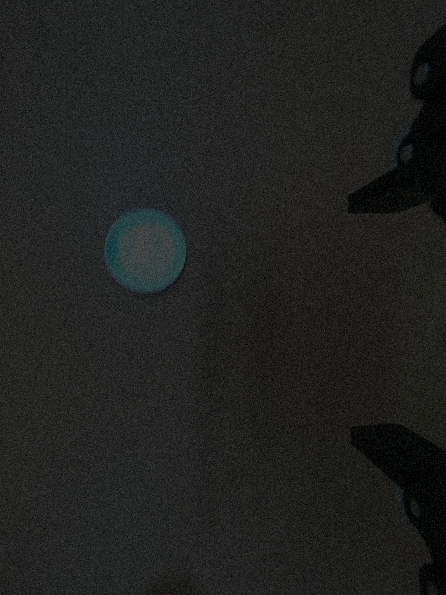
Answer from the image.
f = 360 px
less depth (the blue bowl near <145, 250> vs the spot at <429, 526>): the spot at <429, 526>
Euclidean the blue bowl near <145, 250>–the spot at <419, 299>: 51.4 centimeters
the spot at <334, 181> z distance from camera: 63.1 centimeters
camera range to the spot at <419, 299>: 67.9 centimeters
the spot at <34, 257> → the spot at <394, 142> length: 64.6 centimeters
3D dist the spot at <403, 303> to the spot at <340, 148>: 30.8 centimeters
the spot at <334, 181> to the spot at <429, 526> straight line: 61.0 centimeters
